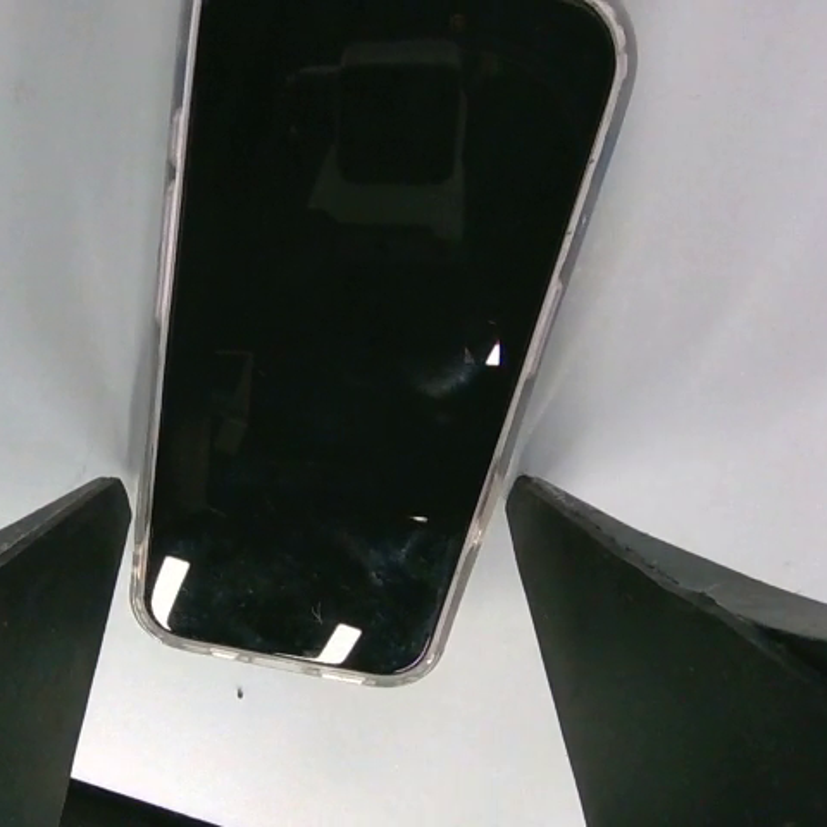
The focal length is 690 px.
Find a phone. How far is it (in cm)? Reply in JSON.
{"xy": [364, 328], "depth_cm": 13.7}
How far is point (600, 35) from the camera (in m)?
0.118
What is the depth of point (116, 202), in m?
0.141
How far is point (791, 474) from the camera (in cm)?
15.2
